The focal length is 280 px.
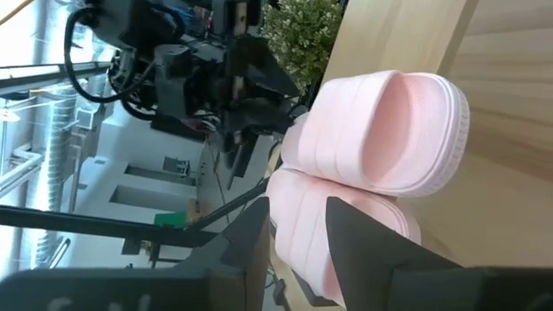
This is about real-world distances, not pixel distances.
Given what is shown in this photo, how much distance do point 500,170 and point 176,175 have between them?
226.98 inches

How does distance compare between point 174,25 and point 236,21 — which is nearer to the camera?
point 236,21

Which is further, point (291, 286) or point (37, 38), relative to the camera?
point (37, 38)

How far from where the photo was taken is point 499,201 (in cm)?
29.6

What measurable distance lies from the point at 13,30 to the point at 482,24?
4.71 meters

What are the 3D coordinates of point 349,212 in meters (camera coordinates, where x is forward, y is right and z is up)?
(0.090, 0.023, -0.018)

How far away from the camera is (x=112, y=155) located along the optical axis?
517.6cm

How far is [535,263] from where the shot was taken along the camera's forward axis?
0.847ft

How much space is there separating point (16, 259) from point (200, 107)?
5.76 m

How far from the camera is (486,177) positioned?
1.027ft

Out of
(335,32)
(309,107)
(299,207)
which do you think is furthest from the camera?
(309,107)

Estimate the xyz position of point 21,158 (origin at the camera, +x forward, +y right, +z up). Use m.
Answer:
(3.969, -3.631, -0.043)

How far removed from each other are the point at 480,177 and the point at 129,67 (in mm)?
415

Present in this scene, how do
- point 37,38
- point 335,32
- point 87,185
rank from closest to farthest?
point 335,32
point 37,38
point 87,185

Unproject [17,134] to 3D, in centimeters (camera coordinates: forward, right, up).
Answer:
(384.8, -357.8, 29.6)

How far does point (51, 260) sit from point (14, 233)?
2.744 feet

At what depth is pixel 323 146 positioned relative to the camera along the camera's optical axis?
0.25 m

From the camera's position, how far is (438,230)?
1.149 ft

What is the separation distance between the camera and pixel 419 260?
0.06 m

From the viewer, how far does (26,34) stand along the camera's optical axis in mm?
3535

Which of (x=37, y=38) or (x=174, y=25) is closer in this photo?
(x=174, y=25)

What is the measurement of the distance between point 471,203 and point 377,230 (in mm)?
315

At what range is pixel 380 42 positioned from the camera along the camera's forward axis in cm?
31.7
